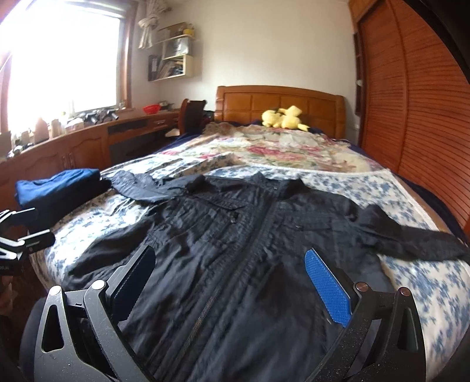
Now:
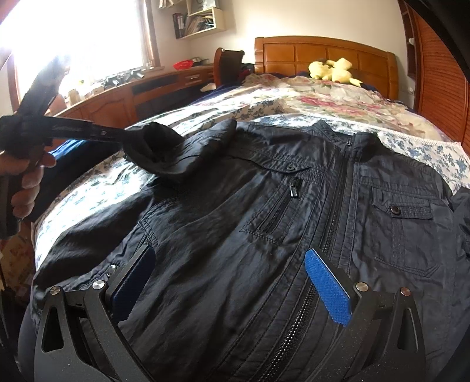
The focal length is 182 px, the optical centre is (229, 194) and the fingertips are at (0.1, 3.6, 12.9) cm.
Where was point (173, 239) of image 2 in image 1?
[171, 242]
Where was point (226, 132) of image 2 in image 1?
[191, 184]
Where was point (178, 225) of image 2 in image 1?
[171, 236]
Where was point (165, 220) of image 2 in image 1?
[165, 233]
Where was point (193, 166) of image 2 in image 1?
[174, 205]
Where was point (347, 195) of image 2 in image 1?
[266, 220]
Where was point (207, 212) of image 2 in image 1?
[185, 230]
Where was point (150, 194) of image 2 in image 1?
[152, 219]
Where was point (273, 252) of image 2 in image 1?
[220, 246]
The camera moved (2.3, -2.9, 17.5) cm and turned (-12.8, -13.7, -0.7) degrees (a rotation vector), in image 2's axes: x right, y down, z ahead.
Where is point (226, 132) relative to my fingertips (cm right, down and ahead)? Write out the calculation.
In image 1: (191, 184)
Lens distortion: too large to triangulate
Depth ~ 32.4 cm
Right of the camera ~ -0.6 cm
Down from the camera ~ -11.5 cm
Offset = (right, down, depth) - fingertips = (-0.6, -11.5, 32.4) - (0.1, 3.6, 12.9) = (-0.7, -15.1, 19.5) cm
Between the fingers? no
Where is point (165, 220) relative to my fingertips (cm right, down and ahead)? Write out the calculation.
In image 1: (165, 233)
Lens distortion: too large to triangulate
Depth ~ 17.9 cm
Right of the camera ~ -6.6 cm
Down from the camera ~ 2.6 cm
Offset = (right, down, depth) - fingertips = (-6.6, 2.6, 17.9) - (0.1, 3.6, 12.9) = (-6.7, -1.0, 5.0) cm
Between the fingers? no
